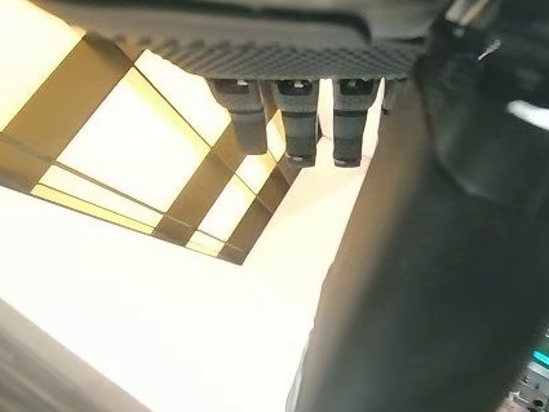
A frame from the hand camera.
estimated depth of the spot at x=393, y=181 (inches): 2
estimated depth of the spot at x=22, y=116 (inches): 29
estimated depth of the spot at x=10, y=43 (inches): 27
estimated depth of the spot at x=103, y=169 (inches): 38
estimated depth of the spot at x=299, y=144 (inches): 6
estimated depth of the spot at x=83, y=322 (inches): 14
